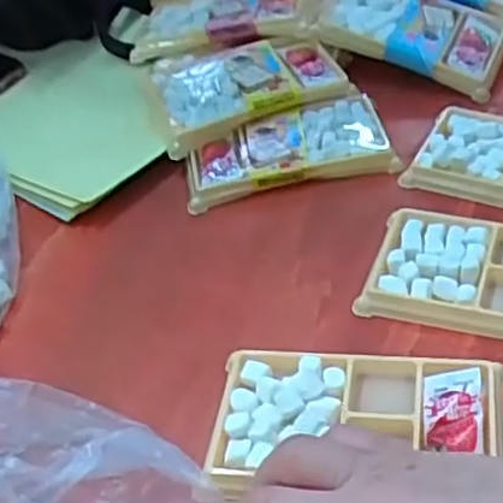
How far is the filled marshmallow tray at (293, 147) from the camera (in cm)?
51.4
